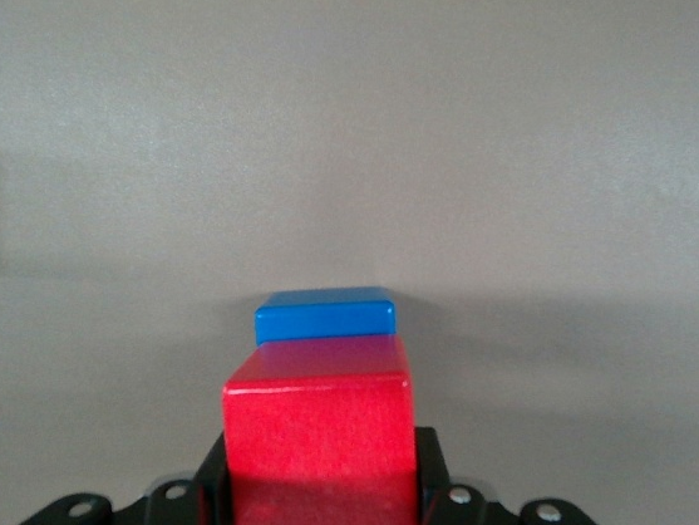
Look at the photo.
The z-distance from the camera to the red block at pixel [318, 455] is twelve centimetres.
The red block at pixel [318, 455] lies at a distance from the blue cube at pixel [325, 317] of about six centimetres.
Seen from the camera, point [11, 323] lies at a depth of twenty-two centimetres.
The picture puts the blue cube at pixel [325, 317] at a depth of seventeen centimetres.
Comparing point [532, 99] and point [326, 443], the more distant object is point [532, 99].
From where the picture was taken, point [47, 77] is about twenty-one centimetres away.
